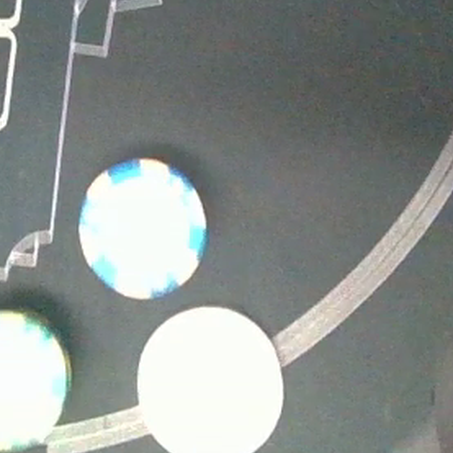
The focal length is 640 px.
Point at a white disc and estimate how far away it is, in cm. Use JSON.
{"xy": [208, 365], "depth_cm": 20.9}
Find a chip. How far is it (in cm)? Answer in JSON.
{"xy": [143, 224], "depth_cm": 20.3}
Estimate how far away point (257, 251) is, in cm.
21.6
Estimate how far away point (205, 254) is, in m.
0.216
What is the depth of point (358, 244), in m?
0.215
